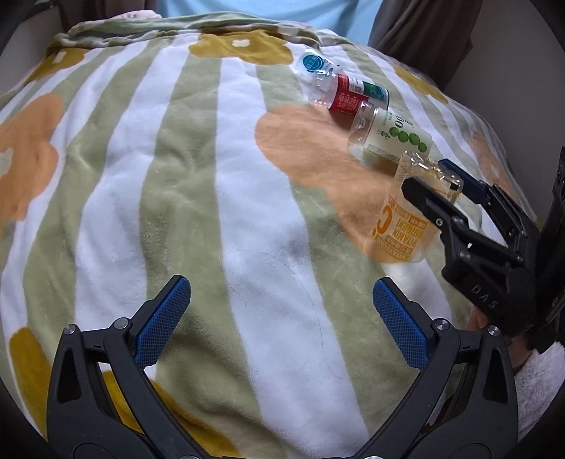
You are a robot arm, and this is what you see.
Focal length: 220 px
In this image, is pixel column 317, row 89 over 10 centimetres away from the camera?
Answer:
Yes.
Estimate the camera's range to pixel column 165, row 370.
Answer:
9.8 centimetres.
camera to pixel column 130, row 219 distance pls
Answer:
14.8 centimetres.
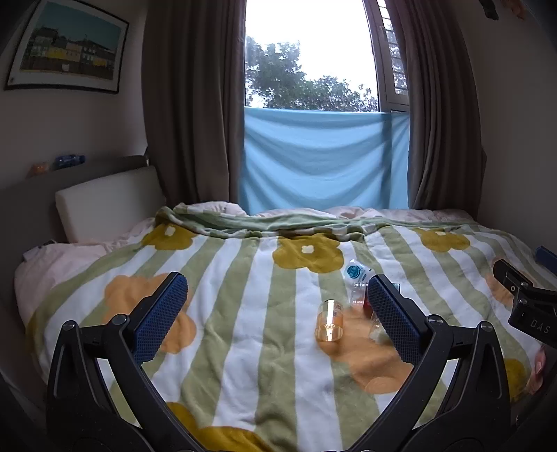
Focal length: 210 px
In this image, is pixel column 420, row 259 over 100 centimetres away from the camera?
Answer:
No.
Estimate the camera's range to pixel column 218, row 282.
Answer:
56.2 centimetres.
camera to pixel column 398, row 273 distance pls
Answer:
56.3 centimetres.
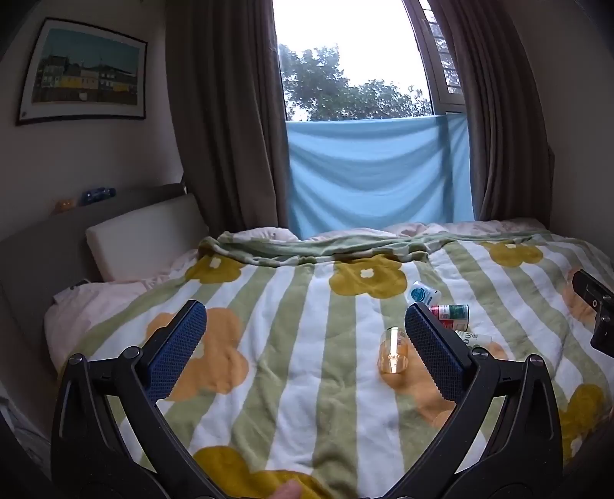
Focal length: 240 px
In this image, is pixel column 367, row 213 over 190 centimetres away from the camera?
Answer:
No.
Estimate the camera's range to pixel column 326, row 41.
Answer:
100.9 centimetres.
camera to pixel column 396, row 297 distance pls
Answer:
59.7 centimetres.
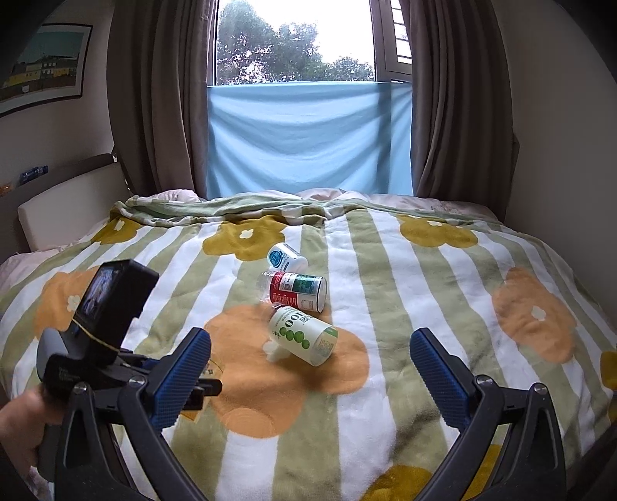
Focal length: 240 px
In this image, is pixel column 281, row 166 over 300 centimetres away from the camera?
Answer:
No.
Estimate the camera's range to pixel column 217, row 350.
Answer:
34.3 centimetres.
camera to pixel column 380, row 94 distance pls
Answer:
90.8 centimetres.
